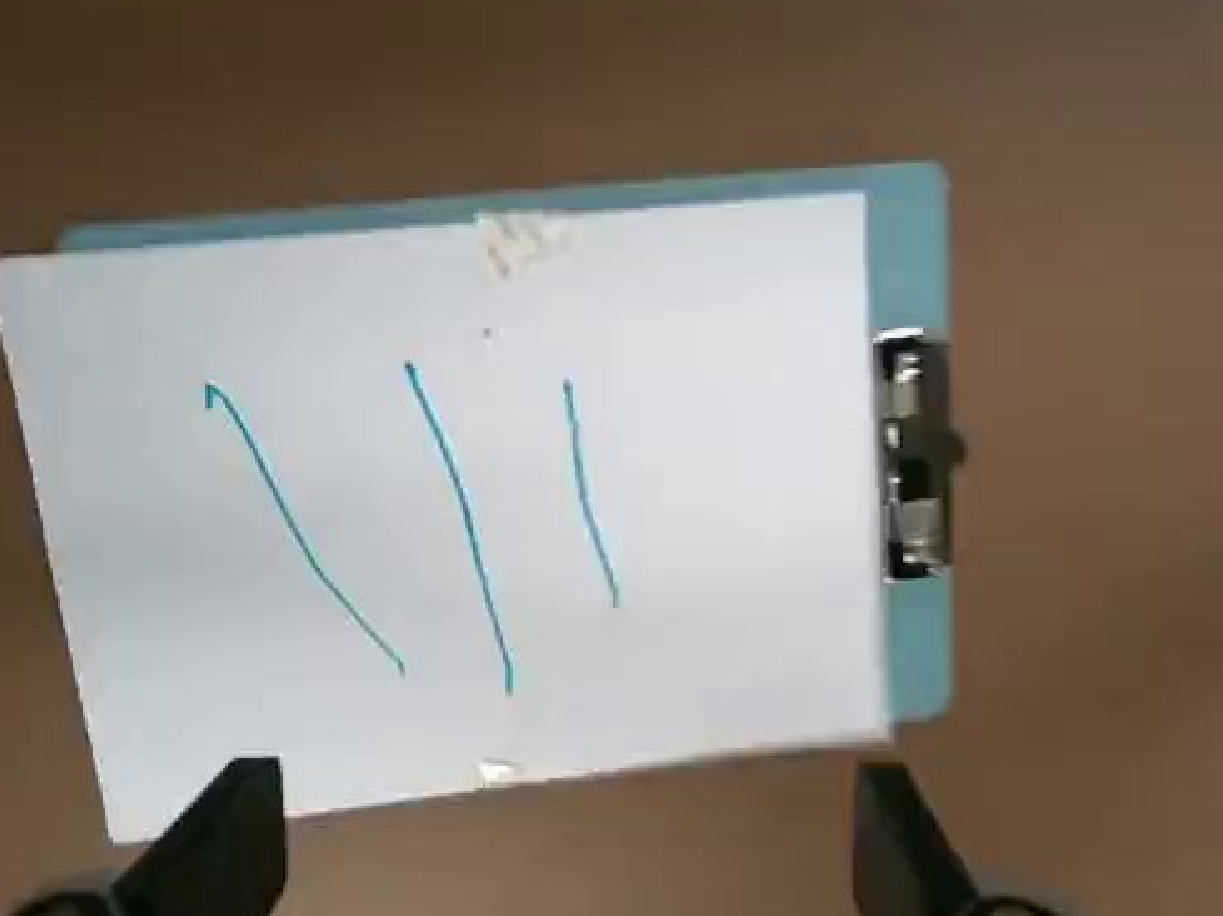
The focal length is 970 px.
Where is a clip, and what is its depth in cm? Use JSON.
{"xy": [911, 456], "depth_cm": 37.7}
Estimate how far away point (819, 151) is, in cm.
34.9
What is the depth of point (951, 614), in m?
0.394
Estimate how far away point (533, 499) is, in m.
0.356
